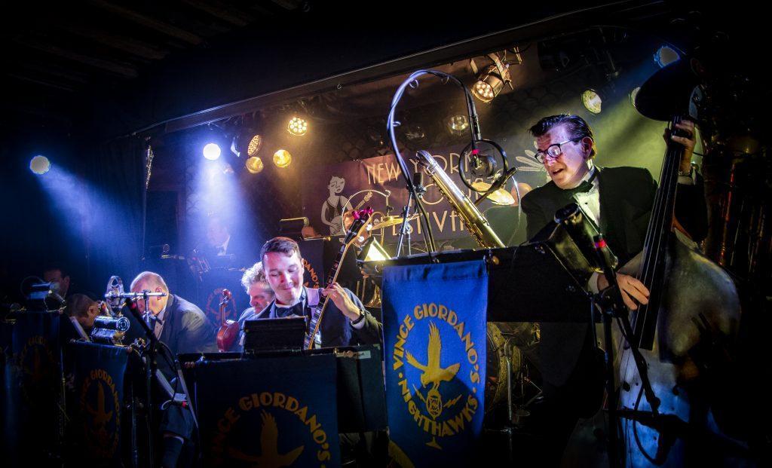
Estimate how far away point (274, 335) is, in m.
2.559
